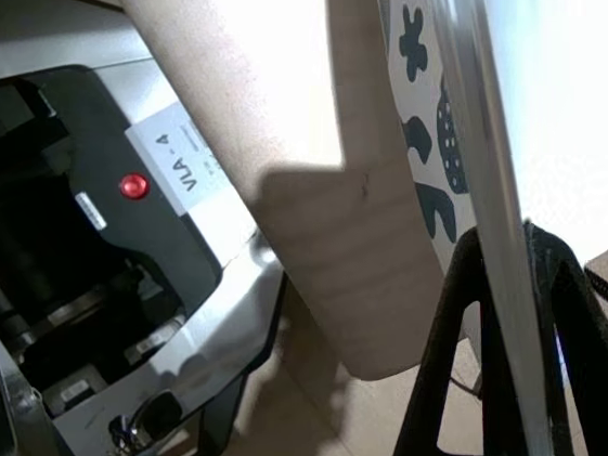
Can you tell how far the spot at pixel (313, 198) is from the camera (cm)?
26.4 cm
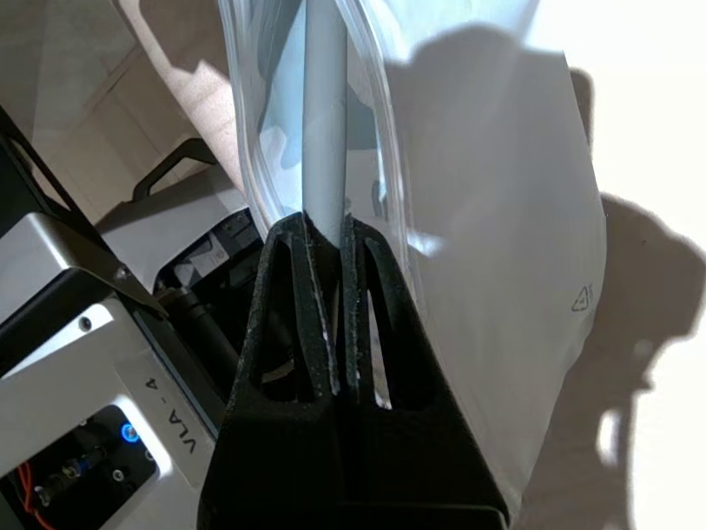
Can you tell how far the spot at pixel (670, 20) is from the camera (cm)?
20.5 cm
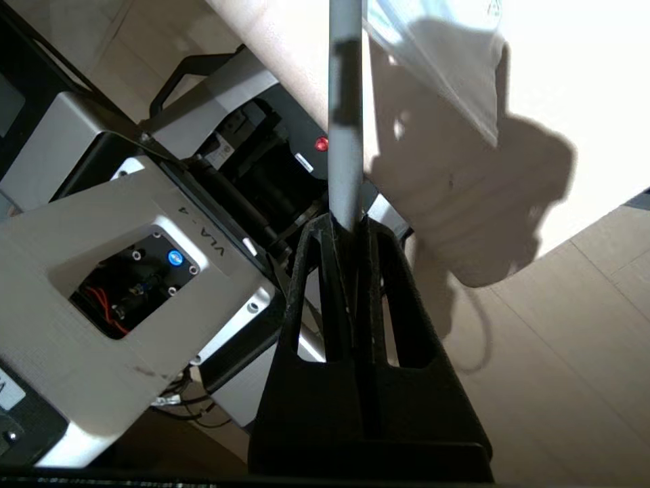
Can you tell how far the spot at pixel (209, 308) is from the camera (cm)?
34.6 cm
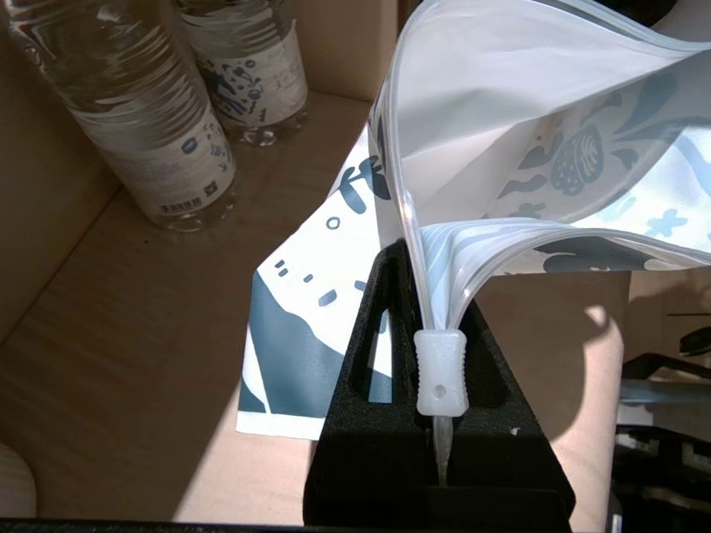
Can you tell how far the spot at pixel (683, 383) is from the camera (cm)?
75.0 cm
